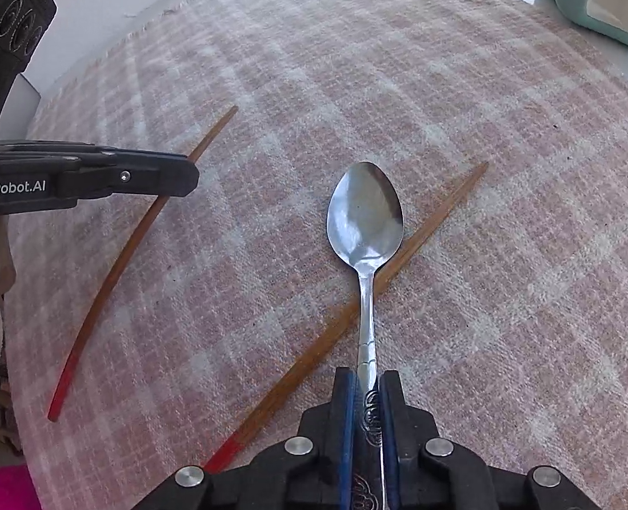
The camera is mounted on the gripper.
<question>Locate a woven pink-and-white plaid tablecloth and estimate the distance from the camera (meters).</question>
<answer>(530, 232), 0.139 meters</answer>
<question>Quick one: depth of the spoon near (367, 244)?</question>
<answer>0.150 meters</answer>
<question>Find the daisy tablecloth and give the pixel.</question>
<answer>no daisy tablecloth in view</answer>
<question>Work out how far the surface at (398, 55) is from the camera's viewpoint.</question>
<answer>0.204 meters</answer>
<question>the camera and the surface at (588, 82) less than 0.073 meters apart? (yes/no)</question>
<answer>no</answer>
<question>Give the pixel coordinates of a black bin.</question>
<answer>not found</answer>
